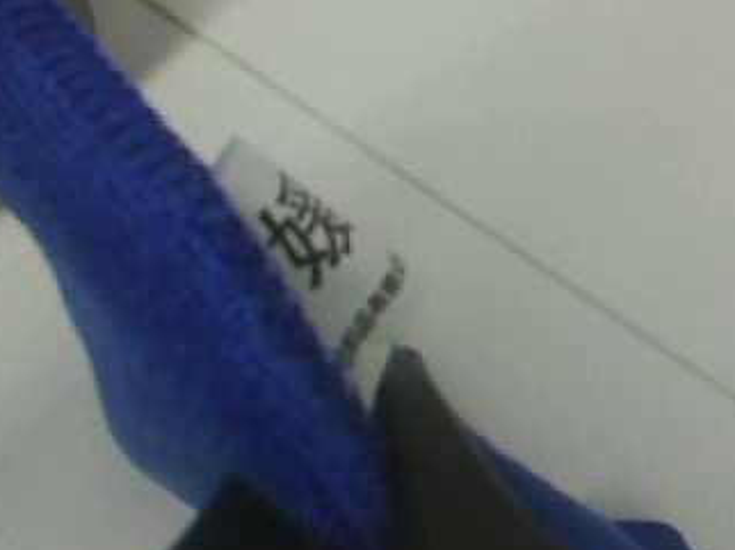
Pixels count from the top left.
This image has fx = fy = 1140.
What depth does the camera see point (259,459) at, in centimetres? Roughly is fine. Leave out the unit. 9
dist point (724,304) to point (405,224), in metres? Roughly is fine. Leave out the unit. 0.17
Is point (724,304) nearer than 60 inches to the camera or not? Yes
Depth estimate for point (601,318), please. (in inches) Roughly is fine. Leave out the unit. 24
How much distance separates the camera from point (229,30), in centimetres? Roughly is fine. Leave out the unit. 71
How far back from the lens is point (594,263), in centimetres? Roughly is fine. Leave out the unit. 62
